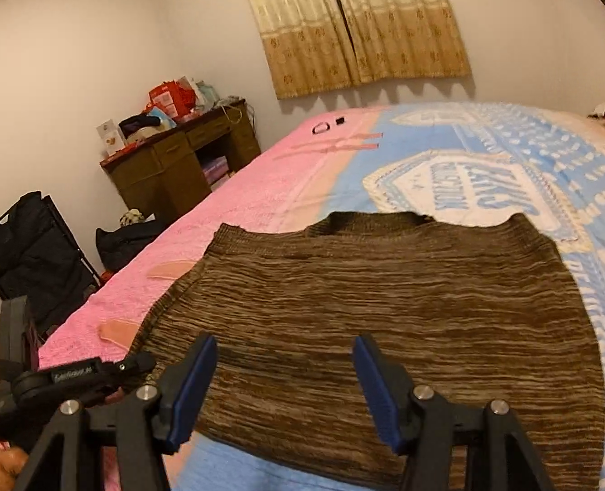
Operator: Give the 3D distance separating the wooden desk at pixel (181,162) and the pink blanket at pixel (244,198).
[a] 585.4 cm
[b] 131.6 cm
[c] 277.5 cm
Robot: [b]
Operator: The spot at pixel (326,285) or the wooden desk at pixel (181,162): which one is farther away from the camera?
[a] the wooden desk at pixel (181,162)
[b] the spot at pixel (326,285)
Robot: [a]
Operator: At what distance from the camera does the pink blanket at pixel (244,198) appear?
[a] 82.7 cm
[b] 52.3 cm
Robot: [b]
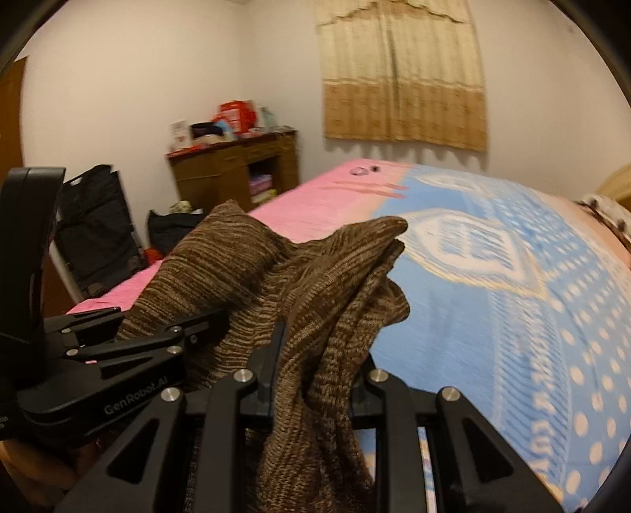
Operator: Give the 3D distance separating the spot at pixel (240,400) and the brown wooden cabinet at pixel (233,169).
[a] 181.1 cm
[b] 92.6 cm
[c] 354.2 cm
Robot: [a]
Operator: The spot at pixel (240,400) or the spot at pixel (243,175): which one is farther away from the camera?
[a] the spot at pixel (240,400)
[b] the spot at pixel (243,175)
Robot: [b]
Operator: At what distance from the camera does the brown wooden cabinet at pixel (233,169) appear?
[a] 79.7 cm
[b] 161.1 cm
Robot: [b]
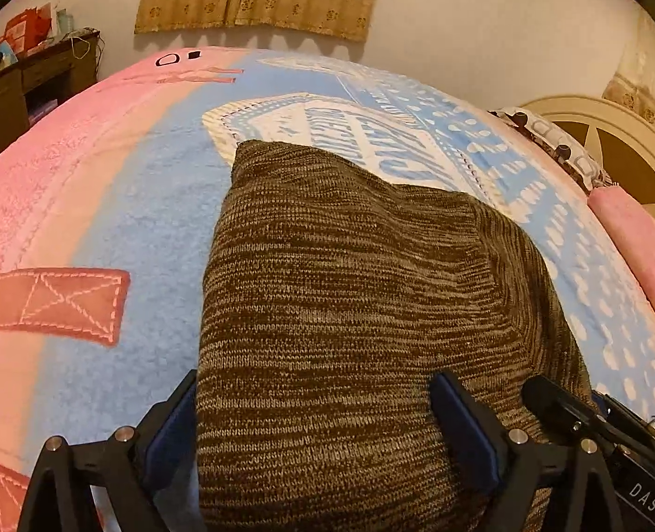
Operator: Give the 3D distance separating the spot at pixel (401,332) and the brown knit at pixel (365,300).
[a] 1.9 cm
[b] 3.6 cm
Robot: [a]
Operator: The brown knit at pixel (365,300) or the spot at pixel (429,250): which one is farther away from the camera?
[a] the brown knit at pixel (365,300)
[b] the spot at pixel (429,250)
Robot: [b]
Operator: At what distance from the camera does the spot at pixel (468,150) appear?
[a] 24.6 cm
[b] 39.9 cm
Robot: [b]
